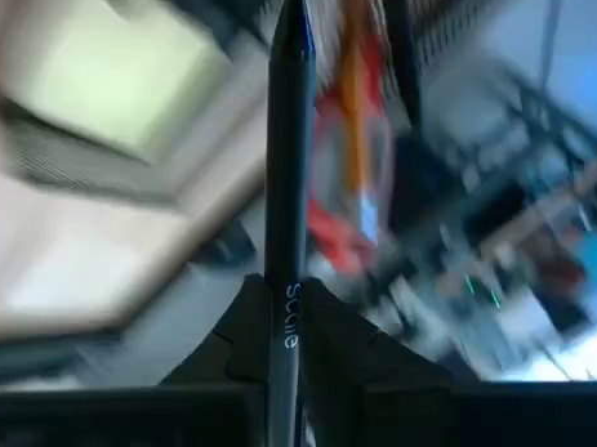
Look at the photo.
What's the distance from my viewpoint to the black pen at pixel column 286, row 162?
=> about 0.09 m
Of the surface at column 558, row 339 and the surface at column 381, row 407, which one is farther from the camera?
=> the surface at column 558, row 339
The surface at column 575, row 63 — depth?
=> about 2.63 m
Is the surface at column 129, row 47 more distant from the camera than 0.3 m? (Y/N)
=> N
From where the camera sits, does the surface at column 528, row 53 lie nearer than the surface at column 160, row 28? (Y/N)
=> N
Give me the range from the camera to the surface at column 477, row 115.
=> about 2.69 m
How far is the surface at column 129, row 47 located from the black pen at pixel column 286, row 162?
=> about 0.16 m
